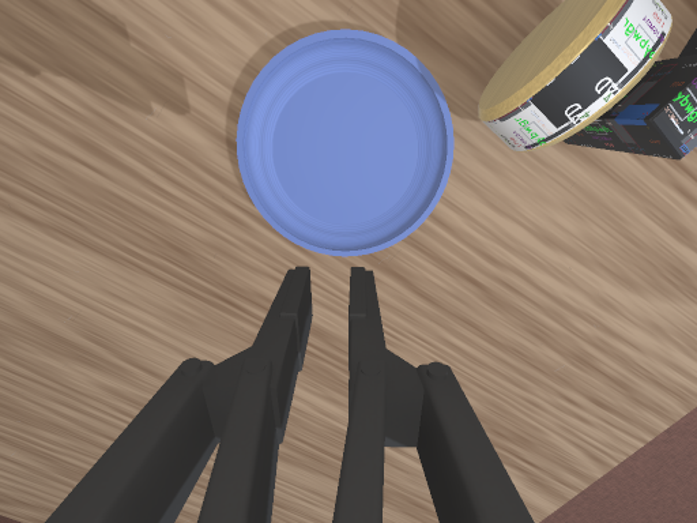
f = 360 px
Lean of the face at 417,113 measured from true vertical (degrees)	73
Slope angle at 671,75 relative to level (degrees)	90
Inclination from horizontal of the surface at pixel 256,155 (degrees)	25
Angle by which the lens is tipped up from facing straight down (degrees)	23
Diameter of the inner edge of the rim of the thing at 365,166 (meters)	0.135
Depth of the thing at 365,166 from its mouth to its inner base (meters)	0.009
